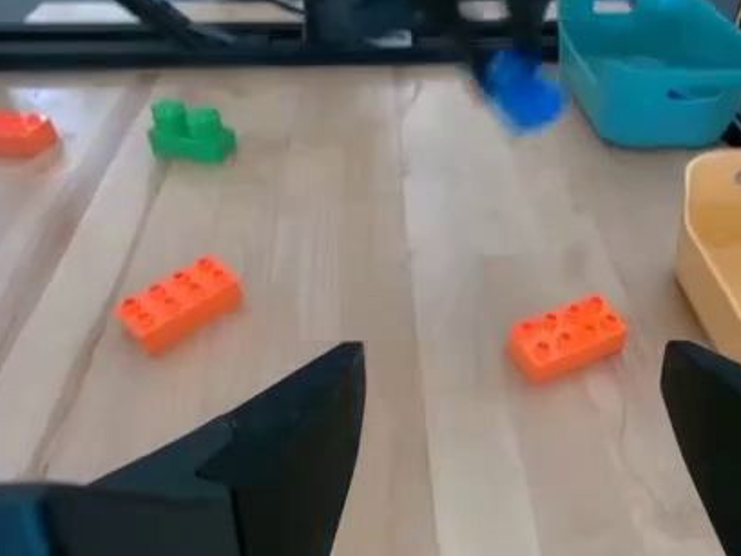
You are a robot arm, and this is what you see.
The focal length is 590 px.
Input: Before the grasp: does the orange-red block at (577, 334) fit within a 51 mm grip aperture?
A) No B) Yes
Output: B
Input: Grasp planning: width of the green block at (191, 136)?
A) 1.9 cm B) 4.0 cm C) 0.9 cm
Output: B
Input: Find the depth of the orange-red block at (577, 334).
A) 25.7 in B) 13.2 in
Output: B
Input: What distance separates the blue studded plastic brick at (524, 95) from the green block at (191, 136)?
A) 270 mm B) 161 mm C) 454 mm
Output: A
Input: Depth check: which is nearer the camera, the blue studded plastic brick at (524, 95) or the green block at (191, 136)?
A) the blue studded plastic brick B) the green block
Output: A
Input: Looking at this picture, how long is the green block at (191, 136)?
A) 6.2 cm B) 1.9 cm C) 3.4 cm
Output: A
